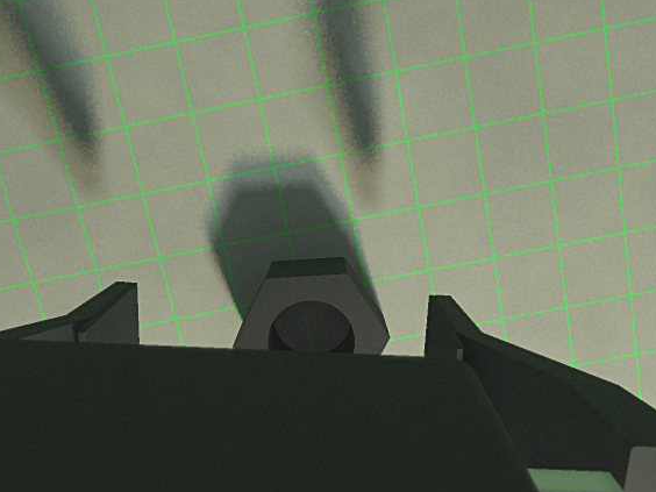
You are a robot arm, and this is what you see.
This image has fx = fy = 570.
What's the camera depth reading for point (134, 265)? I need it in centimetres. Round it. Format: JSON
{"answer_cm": 18}
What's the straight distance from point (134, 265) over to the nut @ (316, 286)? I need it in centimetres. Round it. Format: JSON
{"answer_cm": 6}
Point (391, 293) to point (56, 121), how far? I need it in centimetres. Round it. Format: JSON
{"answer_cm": 11}
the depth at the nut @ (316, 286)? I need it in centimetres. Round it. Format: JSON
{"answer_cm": 16}
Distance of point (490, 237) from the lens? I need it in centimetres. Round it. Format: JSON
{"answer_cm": 18}
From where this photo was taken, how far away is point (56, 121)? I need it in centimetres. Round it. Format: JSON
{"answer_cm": 17}
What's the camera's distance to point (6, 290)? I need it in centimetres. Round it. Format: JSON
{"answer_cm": 18}
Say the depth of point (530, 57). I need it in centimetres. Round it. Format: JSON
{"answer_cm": 16}
